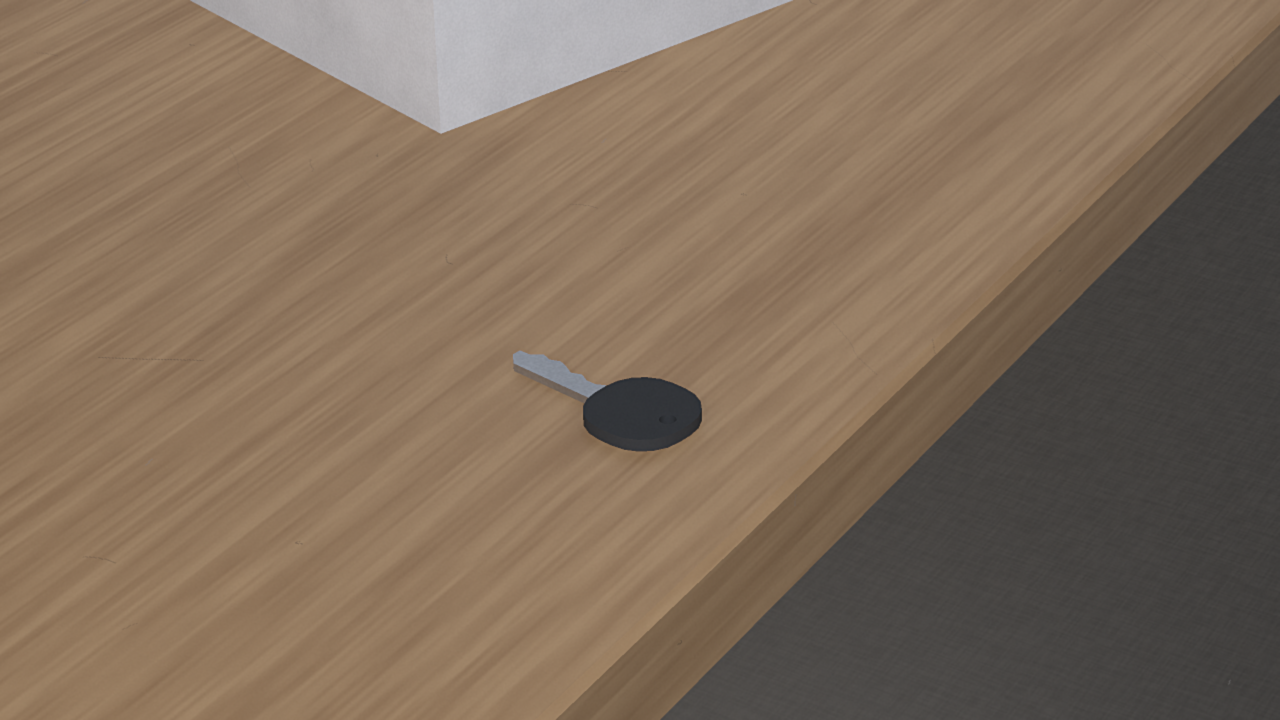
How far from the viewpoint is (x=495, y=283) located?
704 millimetres

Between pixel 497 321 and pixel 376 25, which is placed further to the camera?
pixel 376 25

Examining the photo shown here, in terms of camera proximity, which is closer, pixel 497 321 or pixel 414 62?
pixel 497 321

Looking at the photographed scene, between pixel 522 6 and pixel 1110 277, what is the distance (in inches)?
56.72

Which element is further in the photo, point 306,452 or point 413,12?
point 413,12

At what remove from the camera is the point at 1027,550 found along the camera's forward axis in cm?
184.9

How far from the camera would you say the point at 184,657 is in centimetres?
57.1

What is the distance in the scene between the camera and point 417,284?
704 millimetres

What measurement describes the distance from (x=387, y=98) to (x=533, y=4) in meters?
0.050

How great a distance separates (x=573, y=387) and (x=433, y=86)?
0.149m

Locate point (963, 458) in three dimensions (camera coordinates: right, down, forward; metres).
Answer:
(0.225, 0.069, 1.946)

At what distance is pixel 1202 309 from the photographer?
6.954 ft

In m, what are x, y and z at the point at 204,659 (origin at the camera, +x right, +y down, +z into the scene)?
(-0.089, 0.061, 0.571)

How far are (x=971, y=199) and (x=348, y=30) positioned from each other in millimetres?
187

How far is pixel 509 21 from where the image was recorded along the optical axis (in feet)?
2.555

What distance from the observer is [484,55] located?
778 mm

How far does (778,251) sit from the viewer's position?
716 mm
